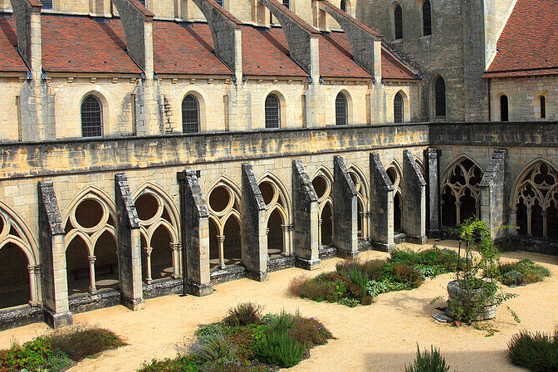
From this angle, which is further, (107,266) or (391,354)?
(107,266)

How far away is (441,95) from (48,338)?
23.9 metres

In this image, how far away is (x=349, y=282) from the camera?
20602 mm

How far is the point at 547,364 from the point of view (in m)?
14.1

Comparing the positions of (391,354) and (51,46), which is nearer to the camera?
(391,354)

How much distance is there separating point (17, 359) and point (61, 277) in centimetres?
342

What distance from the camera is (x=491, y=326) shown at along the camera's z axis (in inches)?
675

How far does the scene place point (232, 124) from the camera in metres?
27.3

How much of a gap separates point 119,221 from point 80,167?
2188 millimetres

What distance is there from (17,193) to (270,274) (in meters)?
9.53

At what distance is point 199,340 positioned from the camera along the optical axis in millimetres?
16824

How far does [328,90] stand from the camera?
3023cm

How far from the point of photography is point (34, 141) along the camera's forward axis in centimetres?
1907

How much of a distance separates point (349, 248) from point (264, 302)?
6.29 meters

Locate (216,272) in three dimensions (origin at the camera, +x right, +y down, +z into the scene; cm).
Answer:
(-229, 318, 2295)

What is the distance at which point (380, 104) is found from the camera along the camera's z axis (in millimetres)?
31536

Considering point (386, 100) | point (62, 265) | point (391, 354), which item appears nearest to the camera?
point (391, 354)

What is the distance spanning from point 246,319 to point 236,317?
12.4 inches

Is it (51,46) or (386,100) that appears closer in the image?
(51,46)

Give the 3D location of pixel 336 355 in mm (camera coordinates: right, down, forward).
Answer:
(1497, 4324, 15805)

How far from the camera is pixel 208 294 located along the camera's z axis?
21.5 metres

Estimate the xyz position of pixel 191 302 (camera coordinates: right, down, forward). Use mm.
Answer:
(-2900, 3870, 20861)

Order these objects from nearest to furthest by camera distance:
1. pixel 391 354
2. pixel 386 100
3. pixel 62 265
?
pixel 391 354
pixel 62 265
pixel 386 100
